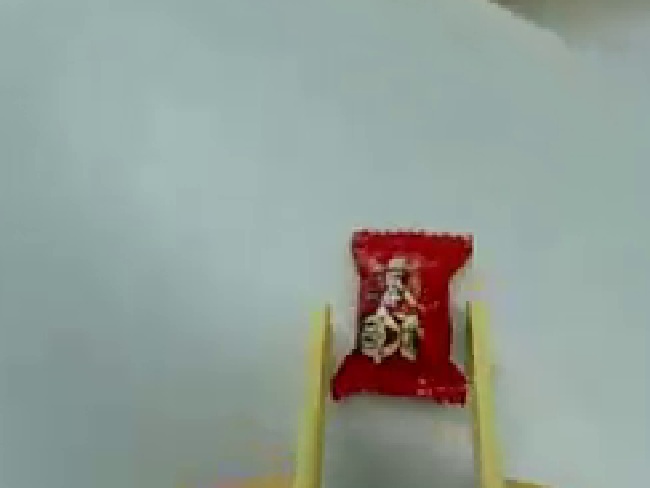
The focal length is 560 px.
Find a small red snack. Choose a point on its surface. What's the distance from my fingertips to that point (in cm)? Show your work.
Where the fingertips would meet: at (445, 454), depth ≈ 12.8 cm
Small red snack: at (403, 332), depth ≈ 13.0 cm
Forward = object depth - fingertip depth = 13.0 - 12.8 = 0.2 cm
Right of the fingertips ≈ -1.0 cm
Down from the fingertips ≈ -3.0 cm
Straight-line distance = sqrt(forward^2 + right^2 + down^2) = sqrt(0.2^2 + (-1.0)^2 + (-3.0)^2) = 3.2 cm
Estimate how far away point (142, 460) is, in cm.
12.5
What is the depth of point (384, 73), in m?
0.168
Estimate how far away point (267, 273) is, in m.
0.145
